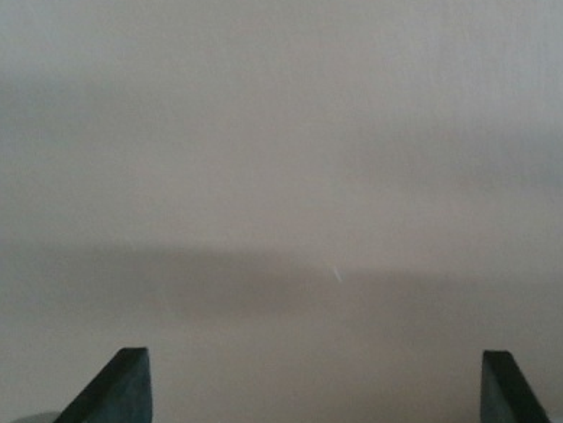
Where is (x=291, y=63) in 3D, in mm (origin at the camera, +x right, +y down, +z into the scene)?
(5, -66, 248)

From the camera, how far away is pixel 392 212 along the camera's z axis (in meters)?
0.265

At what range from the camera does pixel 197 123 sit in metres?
0.254

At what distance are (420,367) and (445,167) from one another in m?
0.103

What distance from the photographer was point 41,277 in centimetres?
26.9

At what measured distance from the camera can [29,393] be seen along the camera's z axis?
11.10 inches

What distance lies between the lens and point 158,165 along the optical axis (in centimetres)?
25.8

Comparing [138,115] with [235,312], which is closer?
[138,115]

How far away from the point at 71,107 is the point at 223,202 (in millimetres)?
77

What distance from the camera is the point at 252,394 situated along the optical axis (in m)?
0.285

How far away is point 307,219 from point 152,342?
0.093 metres

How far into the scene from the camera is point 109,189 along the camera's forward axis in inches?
10.25

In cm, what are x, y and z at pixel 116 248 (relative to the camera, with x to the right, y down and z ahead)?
(-7.4, 1.6, 26.7)

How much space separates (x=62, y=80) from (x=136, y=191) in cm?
5.7

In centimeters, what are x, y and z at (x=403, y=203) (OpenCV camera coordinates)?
(5.8, -0.4, 26.4)

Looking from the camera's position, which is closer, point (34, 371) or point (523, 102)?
point (523, 102)

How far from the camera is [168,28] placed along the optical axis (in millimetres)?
244

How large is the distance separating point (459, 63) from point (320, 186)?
86 mm

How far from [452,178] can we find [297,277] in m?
0.088

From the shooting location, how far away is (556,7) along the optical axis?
243mm

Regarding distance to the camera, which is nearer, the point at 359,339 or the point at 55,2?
the point at 55,2
